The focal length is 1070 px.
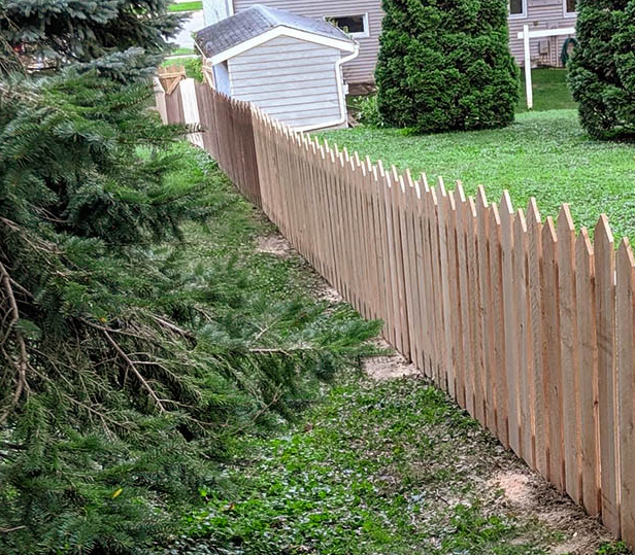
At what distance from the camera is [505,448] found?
5772 mm

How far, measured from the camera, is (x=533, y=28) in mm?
32279

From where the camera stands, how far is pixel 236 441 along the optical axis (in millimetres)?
3802

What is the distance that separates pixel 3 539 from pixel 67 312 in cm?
81

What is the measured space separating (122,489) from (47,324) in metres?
0.70

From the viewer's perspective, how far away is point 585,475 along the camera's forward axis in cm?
476

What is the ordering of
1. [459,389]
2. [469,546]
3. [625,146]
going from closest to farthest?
[469,546], [459,389], [625,146]

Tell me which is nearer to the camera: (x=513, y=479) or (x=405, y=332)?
(x=513, y=479)

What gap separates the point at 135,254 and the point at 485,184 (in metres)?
8.61

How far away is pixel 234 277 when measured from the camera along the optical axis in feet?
14.2

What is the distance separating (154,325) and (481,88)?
16344 mm

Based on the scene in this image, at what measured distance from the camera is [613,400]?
438 cm

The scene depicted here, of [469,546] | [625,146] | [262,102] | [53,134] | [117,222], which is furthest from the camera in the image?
[262,102]

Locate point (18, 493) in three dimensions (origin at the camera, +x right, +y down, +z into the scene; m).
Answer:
(-0.84, 0.61, 3.09)

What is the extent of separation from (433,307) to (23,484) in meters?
4.09

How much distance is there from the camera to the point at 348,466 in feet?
19.7

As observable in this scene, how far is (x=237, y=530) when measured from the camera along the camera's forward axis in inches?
209

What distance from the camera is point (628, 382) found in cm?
419

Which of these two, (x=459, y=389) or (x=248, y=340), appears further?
(x=459, y=389)

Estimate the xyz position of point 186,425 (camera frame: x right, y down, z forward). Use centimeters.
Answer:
(-45, 51, 372)

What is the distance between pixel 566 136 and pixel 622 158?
320 centimetres

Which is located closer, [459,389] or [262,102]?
[459,389]

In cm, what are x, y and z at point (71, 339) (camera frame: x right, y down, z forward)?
(-82, 21, 363)
